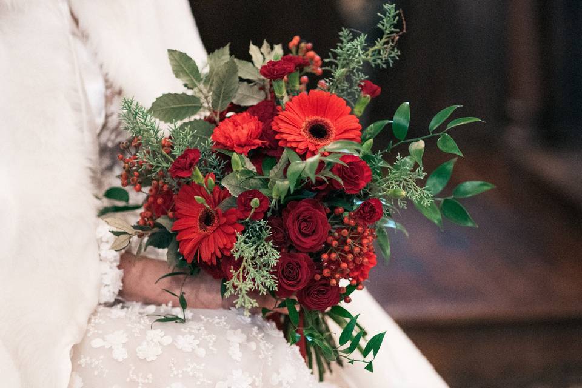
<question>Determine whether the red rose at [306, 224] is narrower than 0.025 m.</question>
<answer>No</answer>
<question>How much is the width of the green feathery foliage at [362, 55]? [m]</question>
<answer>0.062 m</answer>
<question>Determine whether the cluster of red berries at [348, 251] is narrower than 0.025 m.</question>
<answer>No</answer>
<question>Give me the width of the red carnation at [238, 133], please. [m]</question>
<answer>0.054 m</answer>
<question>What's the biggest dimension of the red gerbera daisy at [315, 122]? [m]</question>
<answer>0.087 m</answer>
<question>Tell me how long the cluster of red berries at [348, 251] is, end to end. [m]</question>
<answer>0.093 m</answer>
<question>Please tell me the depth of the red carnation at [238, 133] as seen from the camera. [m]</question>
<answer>0.788 m</answer>
